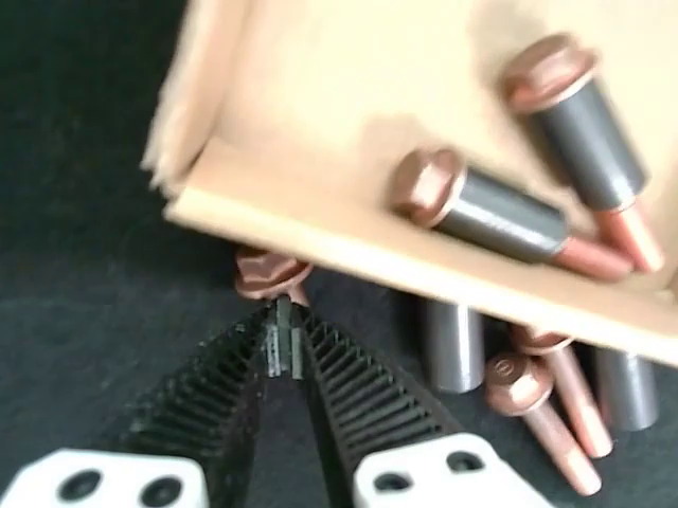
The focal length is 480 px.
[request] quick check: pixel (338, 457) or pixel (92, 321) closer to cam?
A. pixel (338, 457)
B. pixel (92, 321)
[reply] A. pixel (338, 457)
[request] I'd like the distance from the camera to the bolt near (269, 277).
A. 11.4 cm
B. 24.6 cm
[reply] A. 11.4 cm
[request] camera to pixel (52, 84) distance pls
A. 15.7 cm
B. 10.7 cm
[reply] B. 10.7 cm
